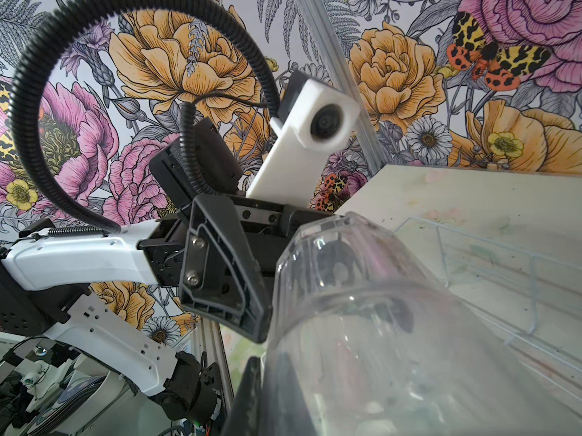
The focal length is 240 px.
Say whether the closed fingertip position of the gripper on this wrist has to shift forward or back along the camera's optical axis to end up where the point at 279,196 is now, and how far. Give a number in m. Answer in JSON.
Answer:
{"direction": "forward", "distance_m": 0.092}

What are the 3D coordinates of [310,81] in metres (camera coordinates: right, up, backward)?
(0.010, 0.071, -0.142)

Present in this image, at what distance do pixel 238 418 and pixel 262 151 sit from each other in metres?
0.70

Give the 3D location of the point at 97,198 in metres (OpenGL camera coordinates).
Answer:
(-0.490, 0.047, -0.575)

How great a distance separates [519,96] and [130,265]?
660 millimetres

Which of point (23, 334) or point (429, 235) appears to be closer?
point (23, 334)

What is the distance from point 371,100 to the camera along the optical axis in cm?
75.2

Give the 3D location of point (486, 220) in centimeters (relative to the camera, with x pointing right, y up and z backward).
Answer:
(35.4, -0.6, -48.4)

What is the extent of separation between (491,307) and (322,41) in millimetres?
701

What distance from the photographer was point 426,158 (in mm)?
731

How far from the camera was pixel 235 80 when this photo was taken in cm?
65.1

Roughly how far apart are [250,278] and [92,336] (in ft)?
1.24

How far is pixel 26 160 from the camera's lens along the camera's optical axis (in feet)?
0.35

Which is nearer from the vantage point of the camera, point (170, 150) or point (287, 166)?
point (287, 166)

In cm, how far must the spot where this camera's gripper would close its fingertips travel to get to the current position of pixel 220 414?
49.4

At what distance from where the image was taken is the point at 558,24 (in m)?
0.39

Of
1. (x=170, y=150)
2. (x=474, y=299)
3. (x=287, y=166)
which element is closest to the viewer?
(x=287, y=166)

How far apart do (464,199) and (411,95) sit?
0.27m

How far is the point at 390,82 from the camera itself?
66.7 centimetres

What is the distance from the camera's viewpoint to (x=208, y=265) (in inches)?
5.09

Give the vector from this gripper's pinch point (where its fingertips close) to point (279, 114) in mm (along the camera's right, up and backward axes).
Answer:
(2, 116, -66)

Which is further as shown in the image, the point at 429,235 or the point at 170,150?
the point at 429,235

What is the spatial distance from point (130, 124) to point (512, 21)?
2.453 feet

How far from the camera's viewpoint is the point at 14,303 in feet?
0.84

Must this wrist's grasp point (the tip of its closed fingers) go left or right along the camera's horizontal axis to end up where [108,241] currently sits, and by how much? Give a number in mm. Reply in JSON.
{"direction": "left", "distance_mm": 190}

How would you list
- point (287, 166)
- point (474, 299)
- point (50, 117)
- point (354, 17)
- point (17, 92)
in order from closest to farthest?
point (17, 92) < point (287, 166) < point (474, 299) < point (50, 117) < point (354, 17)

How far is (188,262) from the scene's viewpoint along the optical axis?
13.1cm
